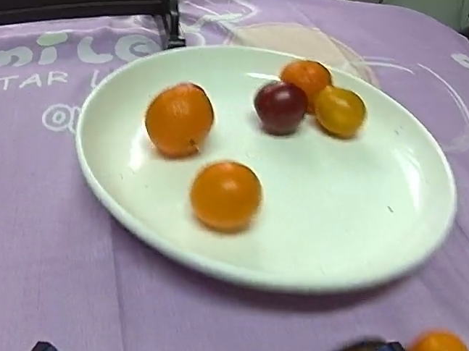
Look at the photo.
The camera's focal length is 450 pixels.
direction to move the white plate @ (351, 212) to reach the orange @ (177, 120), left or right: left
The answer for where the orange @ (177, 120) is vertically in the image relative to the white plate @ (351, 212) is up.
